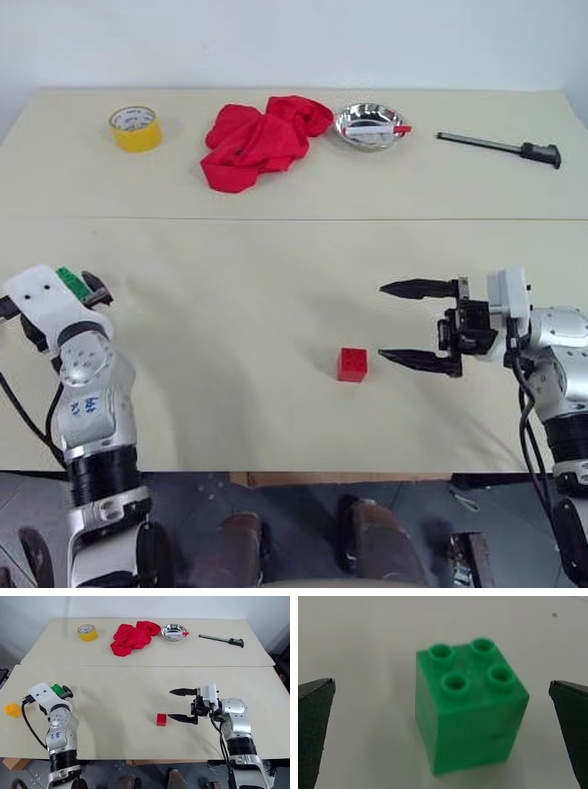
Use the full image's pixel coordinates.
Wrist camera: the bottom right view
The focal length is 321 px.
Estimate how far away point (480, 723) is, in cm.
11.4
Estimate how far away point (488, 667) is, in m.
0.122
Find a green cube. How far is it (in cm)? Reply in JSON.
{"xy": [472, 703], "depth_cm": 10.9}
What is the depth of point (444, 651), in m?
0.127
